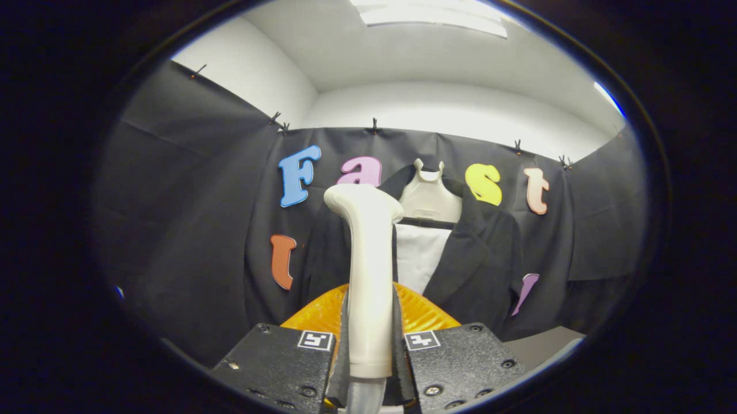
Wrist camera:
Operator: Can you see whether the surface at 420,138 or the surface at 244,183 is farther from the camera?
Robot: surface at 420,138
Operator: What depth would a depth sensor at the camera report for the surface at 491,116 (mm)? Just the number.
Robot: 945
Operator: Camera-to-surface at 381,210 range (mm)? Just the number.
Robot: 155
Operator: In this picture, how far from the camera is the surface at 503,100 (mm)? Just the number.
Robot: 968
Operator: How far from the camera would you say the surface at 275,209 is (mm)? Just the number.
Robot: 858
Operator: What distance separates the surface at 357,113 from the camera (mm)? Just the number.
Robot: 1359
